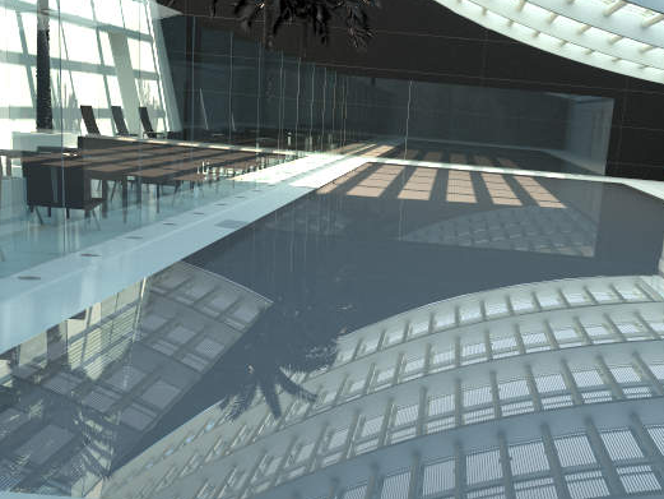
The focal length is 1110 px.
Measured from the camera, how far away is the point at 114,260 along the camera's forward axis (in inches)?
460

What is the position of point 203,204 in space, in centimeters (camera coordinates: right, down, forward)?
(-199, -64, 1810)

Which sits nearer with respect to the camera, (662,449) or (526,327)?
(662,449)

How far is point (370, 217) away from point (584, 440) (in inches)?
503

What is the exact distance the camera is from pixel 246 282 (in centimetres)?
1105

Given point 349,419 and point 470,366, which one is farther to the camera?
point 470,366

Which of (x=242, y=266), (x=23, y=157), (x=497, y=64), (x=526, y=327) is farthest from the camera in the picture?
(x=497, y=64)

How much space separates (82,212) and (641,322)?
19.3 ft

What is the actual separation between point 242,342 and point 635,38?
2252 cm

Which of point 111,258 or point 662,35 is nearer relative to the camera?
point 111,258

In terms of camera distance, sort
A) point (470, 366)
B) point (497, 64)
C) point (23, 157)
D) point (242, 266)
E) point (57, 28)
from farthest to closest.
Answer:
point (497, 64)
point (242, 266)
point (57, 28)
point (23, 157)
point (470, 366)

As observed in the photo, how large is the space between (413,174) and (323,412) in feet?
89.2

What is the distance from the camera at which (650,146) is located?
4102cm

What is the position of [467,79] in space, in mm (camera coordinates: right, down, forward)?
(4846, -5869, 41496)

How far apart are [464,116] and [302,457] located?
35.6m

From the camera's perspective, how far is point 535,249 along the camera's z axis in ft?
52.2

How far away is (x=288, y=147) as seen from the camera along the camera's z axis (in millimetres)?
27168

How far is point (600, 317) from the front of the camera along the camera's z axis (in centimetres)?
1048

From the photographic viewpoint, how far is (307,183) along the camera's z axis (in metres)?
25.7

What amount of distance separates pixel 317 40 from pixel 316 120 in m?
10.2

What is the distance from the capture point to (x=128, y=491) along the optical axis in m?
4.89

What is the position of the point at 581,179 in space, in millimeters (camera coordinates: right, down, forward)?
(8506, -2358, 38726)

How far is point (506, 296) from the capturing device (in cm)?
1134
